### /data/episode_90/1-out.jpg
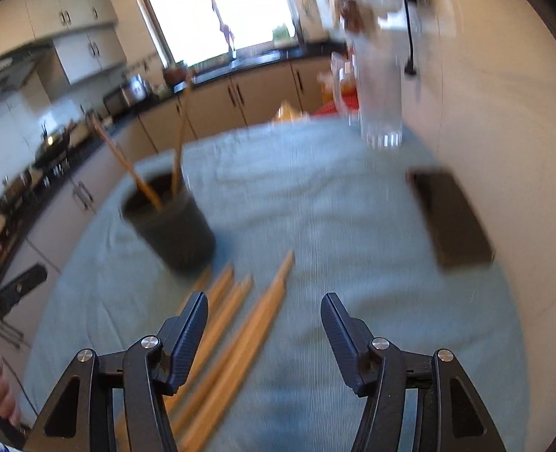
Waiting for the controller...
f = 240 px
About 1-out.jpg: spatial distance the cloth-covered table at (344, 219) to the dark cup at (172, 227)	0.19 meters
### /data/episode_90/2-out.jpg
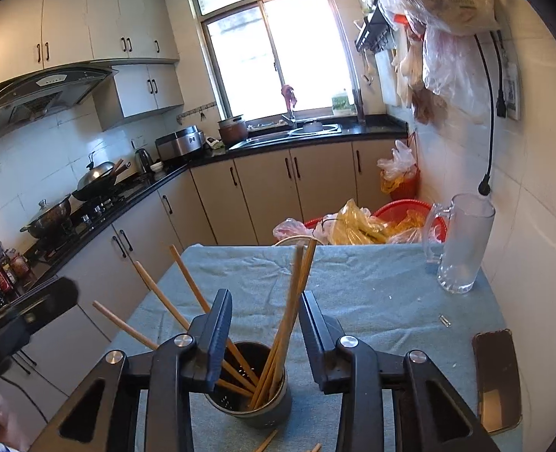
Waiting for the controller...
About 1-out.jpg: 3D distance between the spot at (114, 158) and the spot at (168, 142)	0.46 meters
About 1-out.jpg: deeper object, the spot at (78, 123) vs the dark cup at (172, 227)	the spot at (78, 123)
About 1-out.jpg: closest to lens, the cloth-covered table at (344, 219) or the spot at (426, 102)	the cloth-covered table at (344, 219)
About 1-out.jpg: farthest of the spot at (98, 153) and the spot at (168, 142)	the spot at (168, 142)
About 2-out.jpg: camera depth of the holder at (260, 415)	0.16 meters
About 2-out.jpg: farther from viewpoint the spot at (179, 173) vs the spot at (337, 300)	the spot at (179, 173)
